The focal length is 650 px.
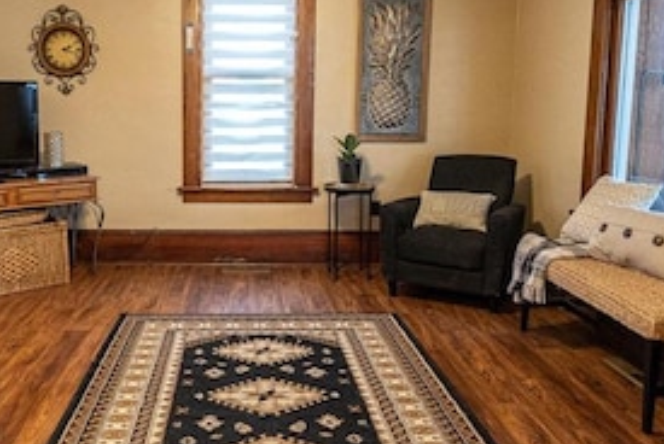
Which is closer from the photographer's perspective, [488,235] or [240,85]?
[488,235]

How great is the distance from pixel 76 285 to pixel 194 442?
236cm

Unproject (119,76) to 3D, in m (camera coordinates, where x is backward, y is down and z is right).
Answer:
(-4.80, -1.13, -1.65)

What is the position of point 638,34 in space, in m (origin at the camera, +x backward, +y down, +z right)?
(-3.82, -1.05, 1.66)

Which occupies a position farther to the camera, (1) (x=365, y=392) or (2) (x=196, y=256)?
(2) (x=196, y=256)

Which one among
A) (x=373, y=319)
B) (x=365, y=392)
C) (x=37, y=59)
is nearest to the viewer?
(x=365, y=392)

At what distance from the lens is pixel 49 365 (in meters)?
3.08

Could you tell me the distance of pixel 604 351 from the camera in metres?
3.70

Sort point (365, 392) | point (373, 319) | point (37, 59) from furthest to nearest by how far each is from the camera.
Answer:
point (37, 59), point (373, 319), point (365, 392)

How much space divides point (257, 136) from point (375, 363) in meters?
2.38

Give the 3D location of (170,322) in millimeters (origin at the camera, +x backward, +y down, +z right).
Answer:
(-3753, 576, -962)

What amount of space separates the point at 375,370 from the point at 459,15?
3025mm

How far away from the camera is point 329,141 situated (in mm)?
5134

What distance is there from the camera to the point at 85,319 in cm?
374

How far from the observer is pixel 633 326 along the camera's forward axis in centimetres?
282

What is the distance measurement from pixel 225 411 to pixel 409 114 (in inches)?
121

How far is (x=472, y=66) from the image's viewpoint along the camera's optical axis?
5.15 m

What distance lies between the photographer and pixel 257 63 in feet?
16.3

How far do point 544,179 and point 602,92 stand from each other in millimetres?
908

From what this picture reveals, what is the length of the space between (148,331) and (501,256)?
2.13 metres

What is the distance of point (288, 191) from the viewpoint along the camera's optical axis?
5.13 m

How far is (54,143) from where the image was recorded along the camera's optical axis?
14.9 ft

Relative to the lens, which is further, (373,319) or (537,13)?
(537,13)
